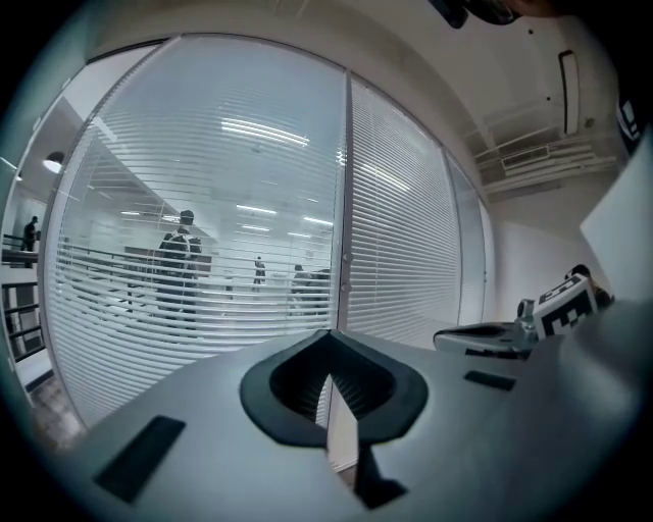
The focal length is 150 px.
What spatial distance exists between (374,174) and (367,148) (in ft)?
0.438

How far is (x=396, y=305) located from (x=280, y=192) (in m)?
0.597

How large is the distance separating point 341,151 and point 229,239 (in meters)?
0.488

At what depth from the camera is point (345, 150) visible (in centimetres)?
51.1

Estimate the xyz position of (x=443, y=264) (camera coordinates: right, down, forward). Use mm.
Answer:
(696, 30, 795)

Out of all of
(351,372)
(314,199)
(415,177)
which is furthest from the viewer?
(415,177)

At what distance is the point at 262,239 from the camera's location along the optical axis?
0.387m

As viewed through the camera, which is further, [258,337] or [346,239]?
[346,239]

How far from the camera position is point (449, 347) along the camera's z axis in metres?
0.140

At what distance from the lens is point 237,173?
1.158 feet

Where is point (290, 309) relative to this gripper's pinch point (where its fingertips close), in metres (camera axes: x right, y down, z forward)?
(-0.111, 0.086, 0.302)

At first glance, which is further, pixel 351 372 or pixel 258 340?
pixel 258 340

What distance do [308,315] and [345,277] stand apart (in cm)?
16.1

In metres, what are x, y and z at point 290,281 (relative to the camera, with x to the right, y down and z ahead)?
(-0.102, 0.062, 0.416)

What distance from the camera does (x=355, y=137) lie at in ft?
1.777

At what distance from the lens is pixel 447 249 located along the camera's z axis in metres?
0.833

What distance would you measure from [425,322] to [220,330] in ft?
2.899

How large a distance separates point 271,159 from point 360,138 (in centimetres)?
41.6

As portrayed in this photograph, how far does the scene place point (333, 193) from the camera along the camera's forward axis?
484mm

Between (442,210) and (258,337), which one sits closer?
(258,337)

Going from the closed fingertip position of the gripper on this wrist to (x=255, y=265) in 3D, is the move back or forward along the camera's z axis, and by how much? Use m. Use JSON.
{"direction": "forward", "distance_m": 0.267}

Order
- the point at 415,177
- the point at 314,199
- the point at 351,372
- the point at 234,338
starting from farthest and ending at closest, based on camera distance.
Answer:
1. the point at 415,177
2. the point at 314,199
3. the point at 234,338
4. the point at 351,372

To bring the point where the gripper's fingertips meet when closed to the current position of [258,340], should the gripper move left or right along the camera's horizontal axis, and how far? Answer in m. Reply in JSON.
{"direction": "left", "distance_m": 0.192}

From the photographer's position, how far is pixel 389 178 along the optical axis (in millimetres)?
616

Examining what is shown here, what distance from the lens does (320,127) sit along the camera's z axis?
0.470 metres

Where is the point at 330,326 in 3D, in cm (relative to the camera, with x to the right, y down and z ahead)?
(0.9, 21.1, 45.8)

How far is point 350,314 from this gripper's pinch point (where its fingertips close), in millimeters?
407
